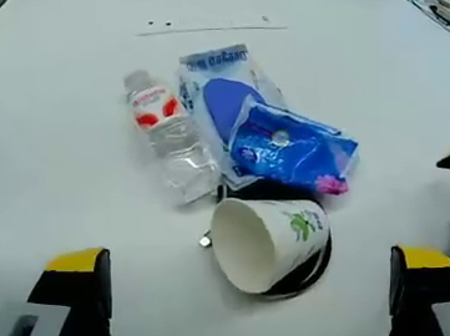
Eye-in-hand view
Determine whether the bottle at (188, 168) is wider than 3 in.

Nope.

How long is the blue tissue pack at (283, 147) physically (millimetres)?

It measures roughly 131 mm.

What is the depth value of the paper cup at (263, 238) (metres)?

The depth is 0.164 m.

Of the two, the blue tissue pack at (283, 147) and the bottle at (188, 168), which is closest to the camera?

The bottle is closer to the camera.

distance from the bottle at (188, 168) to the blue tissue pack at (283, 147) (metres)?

Just about 0.100 m.

